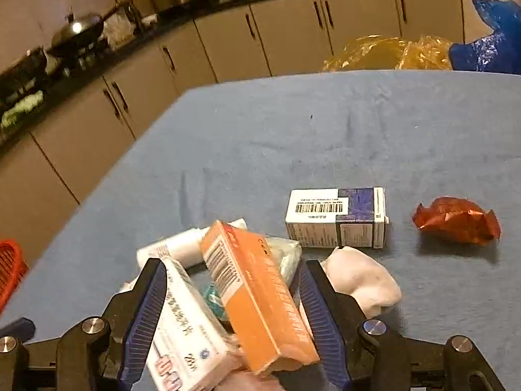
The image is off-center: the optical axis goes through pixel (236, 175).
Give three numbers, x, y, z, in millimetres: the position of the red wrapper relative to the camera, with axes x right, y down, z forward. (164, 26, 181)
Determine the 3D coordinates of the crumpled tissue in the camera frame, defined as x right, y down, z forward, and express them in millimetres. (73, 55, 154)
